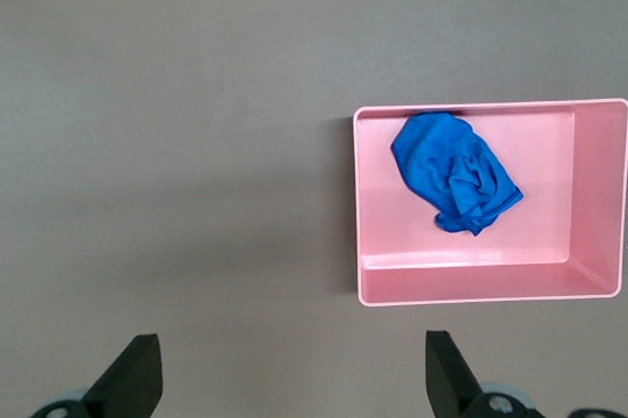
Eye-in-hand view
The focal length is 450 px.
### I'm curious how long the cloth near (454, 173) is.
17.8 cm end to end.

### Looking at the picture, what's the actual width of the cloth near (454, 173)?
Close to 10.9 cm.

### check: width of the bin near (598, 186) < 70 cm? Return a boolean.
True

